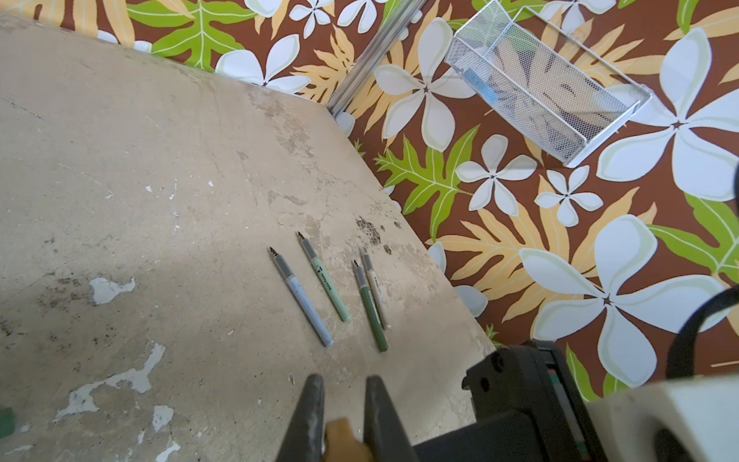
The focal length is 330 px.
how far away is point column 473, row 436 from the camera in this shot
About 12.9 centimeters
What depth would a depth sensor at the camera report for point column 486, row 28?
About 57.9 centimeters
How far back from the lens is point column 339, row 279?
About 43.8 centimeters
